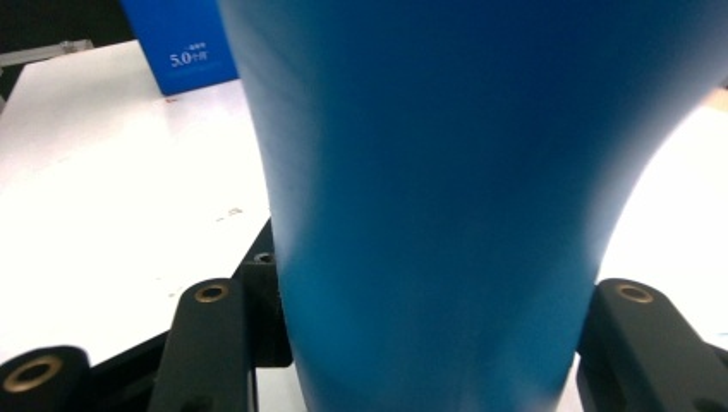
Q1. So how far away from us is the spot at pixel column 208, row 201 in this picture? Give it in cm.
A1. Around 23.3 centimetres

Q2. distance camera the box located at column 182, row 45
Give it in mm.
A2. Around 334 millimetres

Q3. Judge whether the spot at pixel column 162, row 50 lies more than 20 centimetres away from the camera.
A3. Yes

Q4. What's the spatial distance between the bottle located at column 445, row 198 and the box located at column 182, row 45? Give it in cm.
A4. Around 36.6 centimetres

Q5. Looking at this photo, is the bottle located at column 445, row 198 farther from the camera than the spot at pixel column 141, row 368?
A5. No

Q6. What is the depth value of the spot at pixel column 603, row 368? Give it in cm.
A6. Around 6.7 centimetres

